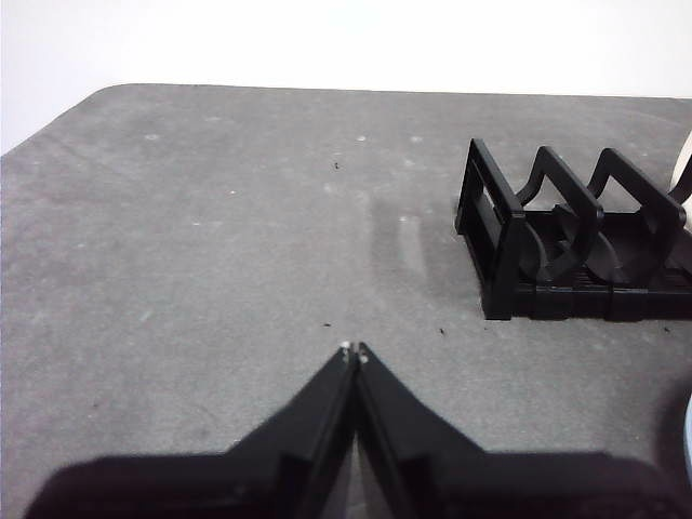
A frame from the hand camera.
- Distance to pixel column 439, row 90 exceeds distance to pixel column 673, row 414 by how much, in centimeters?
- Pixel column 439, row 90 is farther by 48 cm.
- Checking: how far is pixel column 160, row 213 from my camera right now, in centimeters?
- Estimated at 41 cm.
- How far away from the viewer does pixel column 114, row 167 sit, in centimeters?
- Somewhere near 48 cm.
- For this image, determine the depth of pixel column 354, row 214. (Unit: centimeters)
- It's 42 cm away.
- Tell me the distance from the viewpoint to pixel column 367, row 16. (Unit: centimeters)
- Looks like 68 cm.
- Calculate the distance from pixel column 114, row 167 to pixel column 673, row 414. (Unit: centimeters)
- Straight line: 49 cm.
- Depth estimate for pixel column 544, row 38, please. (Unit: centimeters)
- Its depth is about 70 cm.
